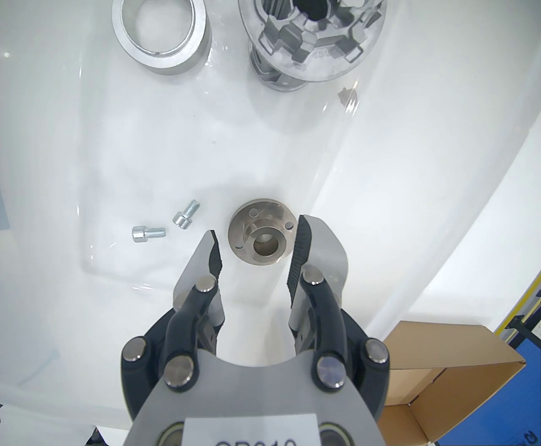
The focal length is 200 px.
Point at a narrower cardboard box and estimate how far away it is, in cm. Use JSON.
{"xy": [427, 350], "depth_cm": 19.0}
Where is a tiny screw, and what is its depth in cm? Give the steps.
Position in the image: (183, 218)
Endpoints: (178, 226), (196, 200)
Apparent size = sqrt((196 - 178)^2 + (226 - 200)^2) = 32 px
Actual size ≈ 2.4 cm
Depth = focal length * actual size / apparent size = 200 * 2.4 / 32 = 15.0 cm
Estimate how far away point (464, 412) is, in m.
0.236
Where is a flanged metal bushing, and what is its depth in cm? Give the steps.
Position in the image: (262, 232)
Endpoints: (256, 265), (267, 199)
Apparent size = sqrt((267 - 256)^2 + (265 - 199)^2) = 67 px
Actual size ≈ 5.0 cm
Depth = focal length * actual size / apparent size = 200 * 5.0 / 67 = 14.9 cm
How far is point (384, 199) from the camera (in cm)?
16.5
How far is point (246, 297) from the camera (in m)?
0.188
